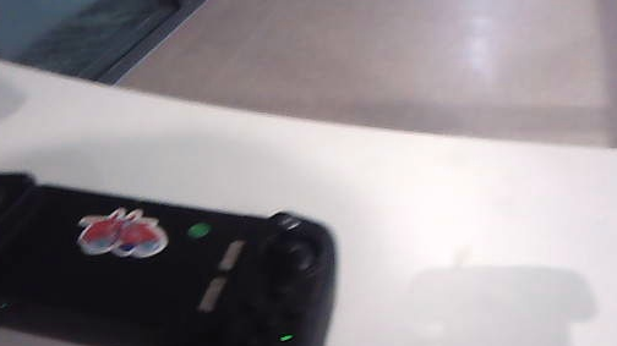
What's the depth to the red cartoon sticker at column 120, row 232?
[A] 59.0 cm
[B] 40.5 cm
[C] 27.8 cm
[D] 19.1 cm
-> [C]
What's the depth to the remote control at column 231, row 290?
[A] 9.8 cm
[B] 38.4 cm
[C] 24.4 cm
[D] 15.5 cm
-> [C]
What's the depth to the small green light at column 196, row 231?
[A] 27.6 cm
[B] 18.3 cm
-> [A]
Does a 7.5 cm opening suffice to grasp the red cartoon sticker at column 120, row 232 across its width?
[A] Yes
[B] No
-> [A]
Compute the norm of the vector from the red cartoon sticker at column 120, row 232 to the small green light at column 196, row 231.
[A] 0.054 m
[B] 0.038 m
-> [B]
